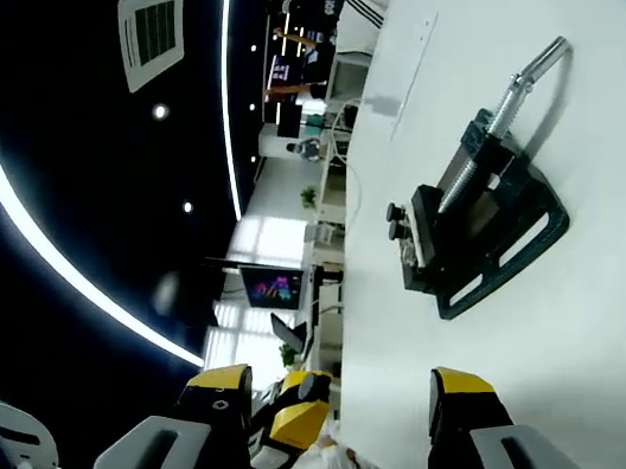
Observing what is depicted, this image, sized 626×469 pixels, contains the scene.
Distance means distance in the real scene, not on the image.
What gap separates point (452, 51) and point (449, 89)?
0.06m

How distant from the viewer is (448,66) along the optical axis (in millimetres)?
233

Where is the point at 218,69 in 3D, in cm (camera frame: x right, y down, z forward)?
(-150.2, -258.8, 311.1)

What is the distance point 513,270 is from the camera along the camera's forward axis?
0.13 metres

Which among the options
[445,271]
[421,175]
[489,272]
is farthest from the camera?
[421,175]

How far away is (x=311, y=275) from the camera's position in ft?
2.74

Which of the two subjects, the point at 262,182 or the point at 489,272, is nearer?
the point at 489,272

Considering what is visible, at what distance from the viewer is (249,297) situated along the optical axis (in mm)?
1004

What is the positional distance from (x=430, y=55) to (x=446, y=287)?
1.123 feet

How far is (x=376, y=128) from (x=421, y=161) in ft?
1.17

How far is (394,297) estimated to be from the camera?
1.141 ft

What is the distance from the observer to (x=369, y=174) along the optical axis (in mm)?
645

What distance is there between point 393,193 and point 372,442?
0.43 m

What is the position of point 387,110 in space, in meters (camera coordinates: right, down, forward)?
(0.140, -0.245, 0.435)

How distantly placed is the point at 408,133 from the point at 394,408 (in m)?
0.42

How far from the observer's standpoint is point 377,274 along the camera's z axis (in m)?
0.45

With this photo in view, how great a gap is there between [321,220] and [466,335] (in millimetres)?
4251

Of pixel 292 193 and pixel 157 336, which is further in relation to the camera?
pixel 292 193

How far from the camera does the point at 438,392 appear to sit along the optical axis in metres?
0.07

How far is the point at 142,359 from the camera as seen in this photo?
235.0 cm

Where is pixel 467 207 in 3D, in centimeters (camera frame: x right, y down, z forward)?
(11.4, -2.2, 16.1)

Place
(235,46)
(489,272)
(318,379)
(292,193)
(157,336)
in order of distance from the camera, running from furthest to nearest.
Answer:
(292,193) > (235,46) > (157,336) > (489,272) > (318,379)

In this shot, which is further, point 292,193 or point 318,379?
point 292,193
